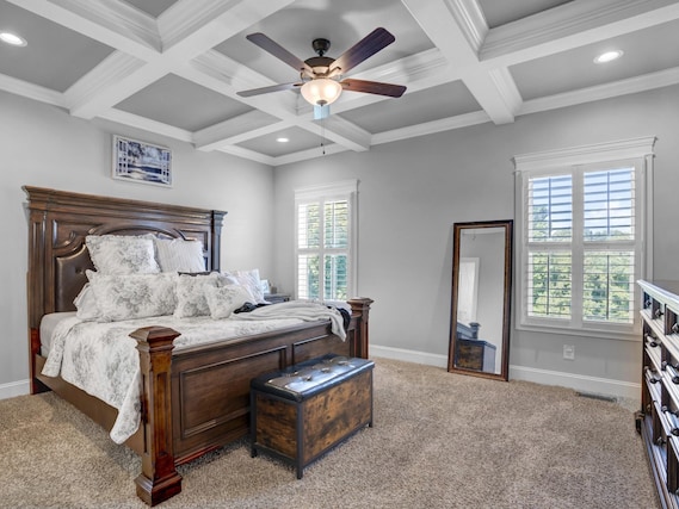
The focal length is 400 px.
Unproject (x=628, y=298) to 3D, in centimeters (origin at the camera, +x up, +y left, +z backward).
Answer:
(-37, -244, -345)

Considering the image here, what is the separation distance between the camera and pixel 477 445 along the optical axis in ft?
8.33

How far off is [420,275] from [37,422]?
3685mm

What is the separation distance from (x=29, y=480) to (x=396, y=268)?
12.1 ft

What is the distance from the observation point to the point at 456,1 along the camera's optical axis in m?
2.28

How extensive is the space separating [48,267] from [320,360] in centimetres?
256

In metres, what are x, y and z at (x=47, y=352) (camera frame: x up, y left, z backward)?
(-0.81, 2.41, -3.16)

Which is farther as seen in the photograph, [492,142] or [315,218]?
[315,218]

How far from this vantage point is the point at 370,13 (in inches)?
96.4

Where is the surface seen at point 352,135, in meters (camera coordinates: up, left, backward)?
(1.36, -0.14, -4.53)

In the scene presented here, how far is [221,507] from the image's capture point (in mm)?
1847

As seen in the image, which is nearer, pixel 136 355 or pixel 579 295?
pixel 136 355

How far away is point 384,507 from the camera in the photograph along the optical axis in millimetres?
1885

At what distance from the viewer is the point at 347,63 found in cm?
246

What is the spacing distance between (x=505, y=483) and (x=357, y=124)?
3610mm

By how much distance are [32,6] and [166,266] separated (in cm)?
229

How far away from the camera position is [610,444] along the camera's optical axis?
102 inches

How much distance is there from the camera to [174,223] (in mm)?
4348

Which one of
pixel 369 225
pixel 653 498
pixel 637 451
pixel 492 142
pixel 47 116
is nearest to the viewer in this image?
pixel 653 498

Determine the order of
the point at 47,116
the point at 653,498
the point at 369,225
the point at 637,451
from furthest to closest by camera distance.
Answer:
the point at 369,225, the point at 47,116, the point at 637,451, the point at 653,498

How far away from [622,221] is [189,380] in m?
3.62

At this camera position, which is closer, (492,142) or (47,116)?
(47,116)

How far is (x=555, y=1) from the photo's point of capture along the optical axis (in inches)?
95.3
